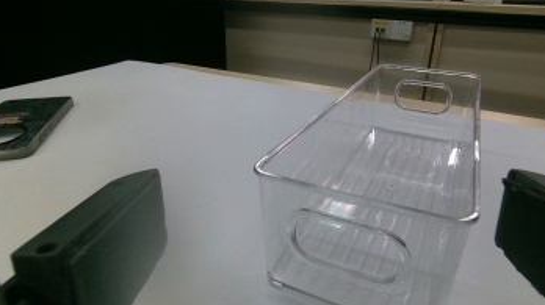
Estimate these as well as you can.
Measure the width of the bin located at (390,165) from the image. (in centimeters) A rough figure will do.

about 10 centimeters

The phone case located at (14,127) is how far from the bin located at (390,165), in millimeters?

about 392 millimeters

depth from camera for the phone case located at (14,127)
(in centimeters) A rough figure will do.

about 36 centimeters

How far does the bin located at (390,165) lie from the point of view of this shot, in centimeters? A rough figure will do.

about 31 centimeters

